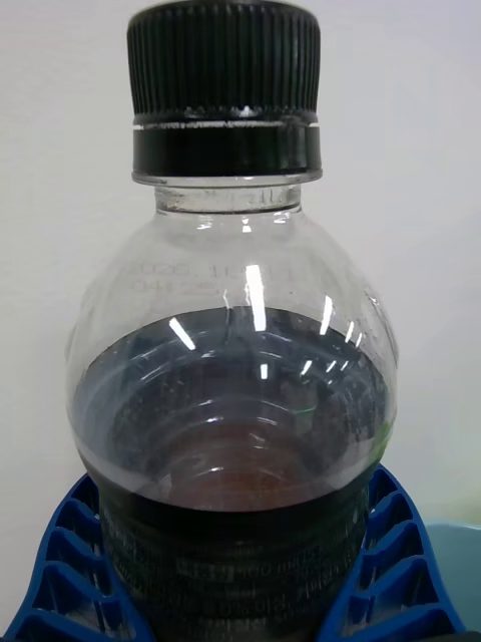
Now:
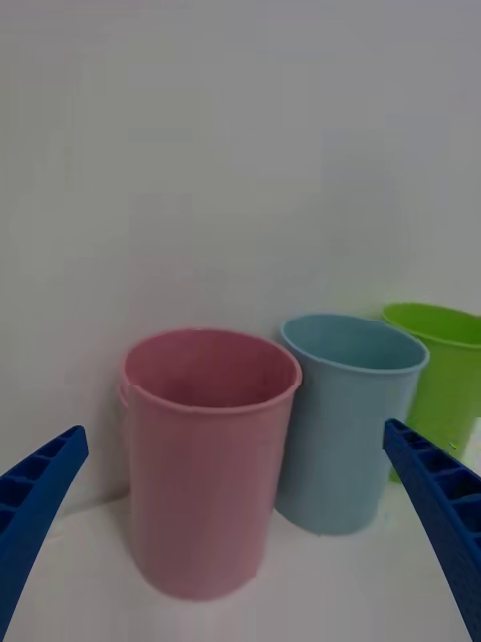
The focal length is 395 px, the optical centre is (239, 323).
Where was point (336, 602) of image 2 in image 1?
out of view
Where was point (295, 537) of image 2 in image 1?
out of view
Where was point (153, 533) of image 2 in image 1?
out of view
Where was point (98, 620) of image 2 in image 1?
out of view
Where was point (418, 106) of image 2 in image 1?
out of view
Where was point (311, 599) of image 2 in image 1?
out of view
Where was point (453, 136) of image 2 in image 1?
out of view
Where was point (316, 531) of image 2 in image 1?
out of view
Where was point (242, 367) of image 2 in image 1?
out of view
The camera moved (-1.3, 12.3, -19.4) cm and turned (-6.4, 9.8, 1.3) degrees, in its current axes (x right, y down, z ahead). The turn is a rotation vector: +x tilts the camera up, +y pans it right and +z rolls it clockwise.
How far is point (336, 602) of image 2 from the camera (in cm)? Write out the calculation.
Same point in image 1: out of view, so can't triangulate
Estimated depth ≈ 38.9 cm
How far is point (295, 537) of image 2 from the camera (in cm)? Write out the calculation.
Same point in image 1: out of view, so can't triangulate
Estimated depth ≈ 45.7 cm
